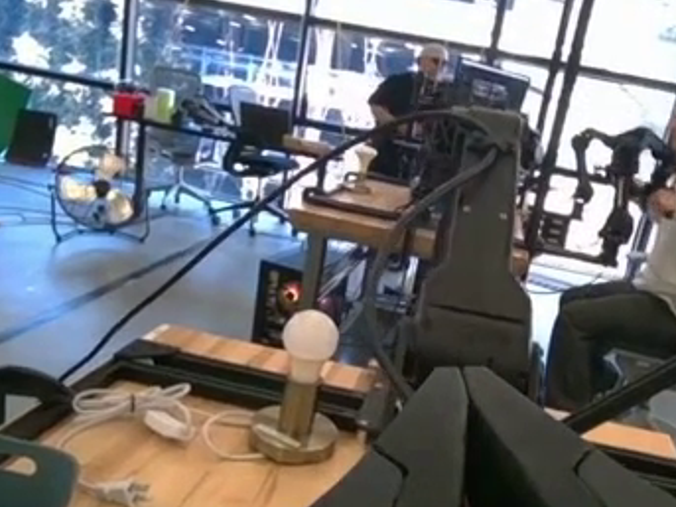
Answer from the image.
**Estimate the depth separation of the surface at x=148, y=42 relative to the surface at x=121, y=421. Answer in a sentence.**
The additional distance from the camera to the surface at x=148, y=42, beyond the surface at x=121, y=421, is 4.18 m.

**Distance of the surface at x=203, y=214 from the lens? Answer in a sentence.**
Along the camera's viewing axis, the surface at x=203, y=214 is 5.13 m out.

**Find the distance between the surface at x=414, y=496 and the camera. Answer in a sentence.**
From the viewpoint of this photo, the surface at x=414, y=496 is 0.06 m away.

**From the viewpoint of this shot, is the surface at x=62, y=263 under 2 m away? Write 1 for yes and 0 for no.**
0

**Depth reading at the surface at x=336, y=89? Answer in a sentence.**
The z-distance from the camera to the surface at x=336, y=89 is 4.66 m.

